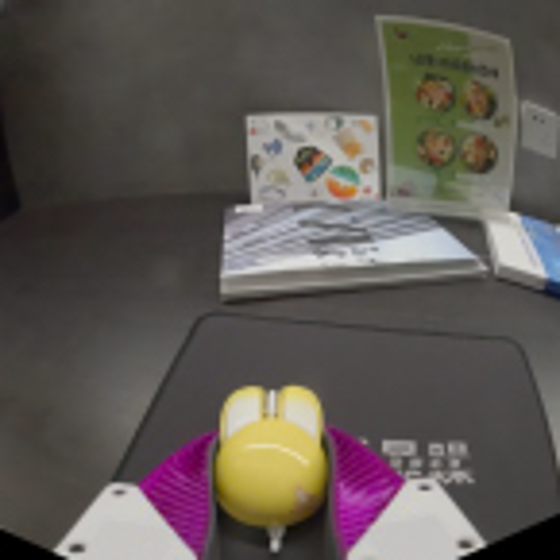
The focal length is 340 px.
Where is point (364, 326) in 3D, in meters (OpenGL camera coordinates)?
(0.074, -0.039, -0.285)

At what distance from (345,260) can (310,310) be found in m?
0.082

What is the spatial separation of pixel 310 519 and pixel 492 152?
518 mm

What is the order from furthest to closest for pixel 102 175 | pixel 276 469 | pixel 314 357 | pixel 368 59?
pixel 102 175, pixel 368 59, pixel 314 357, pixel 276 469

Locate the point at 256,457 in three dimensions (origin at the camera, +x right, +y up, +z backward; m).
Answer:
(-0.009, -0.070, -0.120)

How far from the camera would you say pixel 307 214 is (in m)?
0.478

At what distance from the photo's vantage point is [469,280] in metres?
0.350

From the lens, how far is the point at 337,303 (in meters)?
0.318

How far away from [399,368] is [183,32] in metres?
0.610

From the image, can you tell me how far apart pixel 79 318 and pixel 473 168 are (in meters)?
0.560

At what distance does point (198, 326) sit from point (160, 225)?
0.268 meters

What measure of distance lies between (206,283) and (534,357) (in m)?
0.343

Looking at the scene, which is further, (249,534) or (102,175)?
(102,175)

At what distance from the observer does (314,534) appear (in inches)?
5.51

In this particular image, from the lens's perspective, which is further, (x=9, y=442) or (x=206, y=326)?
(x=206, y=326)

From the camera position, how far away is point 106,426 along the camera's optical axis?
0.657ft

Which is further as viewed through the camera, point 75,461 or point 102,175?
point 102,175

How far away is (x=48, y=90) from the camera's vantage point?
0.532 meters

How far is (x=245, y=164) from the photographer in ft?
1.897

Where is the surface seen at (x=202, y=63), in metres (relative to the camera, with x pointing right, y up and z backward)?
(-0.128, 0.381, -0.489)

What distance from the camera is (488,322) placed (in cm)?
28.5

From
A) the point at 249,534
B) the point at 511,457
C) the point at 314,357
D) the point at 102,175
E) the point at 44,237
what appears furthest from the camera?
the point at 102,175

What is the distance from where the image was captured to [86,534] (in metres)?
0.060
